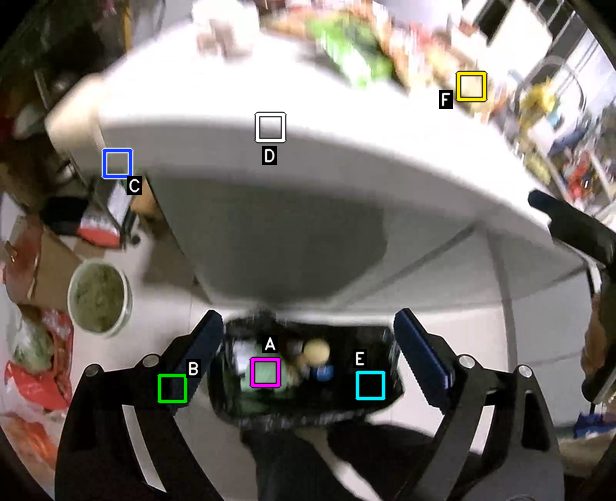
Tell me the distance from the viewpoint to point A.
68.6 centimeters

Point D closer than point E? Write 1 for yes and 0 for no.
1

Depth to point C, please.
11.7 centimeters

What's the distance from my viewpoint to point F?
20.4 centimeters

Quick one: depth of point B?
5.9 centimeters

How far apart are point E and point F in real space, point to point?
63.1 centimeters

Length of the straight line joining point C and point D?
11.3 centimeters

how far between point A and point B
72.2 centimeters

